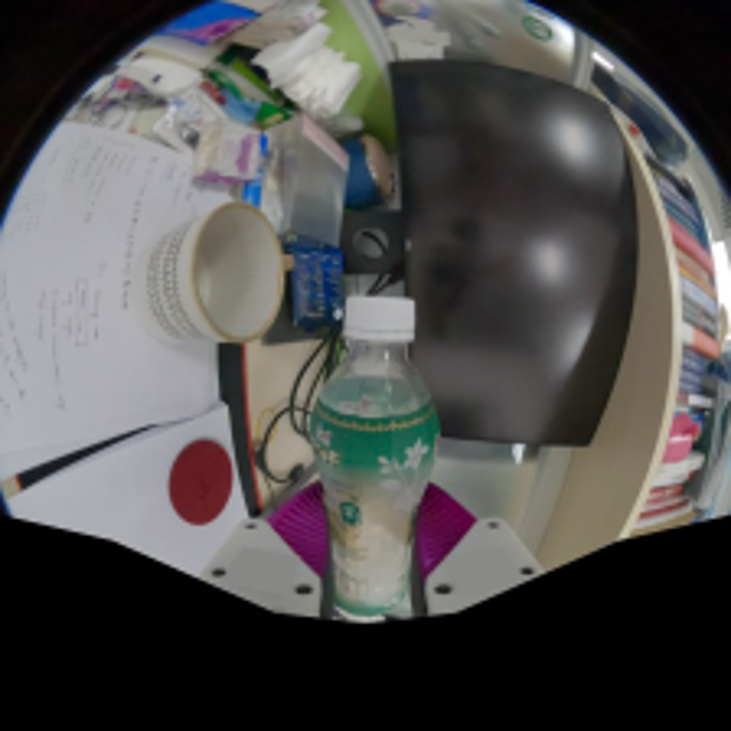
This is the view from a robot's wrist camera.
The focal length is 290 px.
The z-distance from the camera to the spot at pixel 510,442 is 38.5 centimeters.
Measured from the camera, the spot at pixel 553,465 is 43.1 centimeters away.
Relative to the camera, the spot at pixel 354,135 is deeper than the spot at pixel 164,367 by 16.8 centimeters.
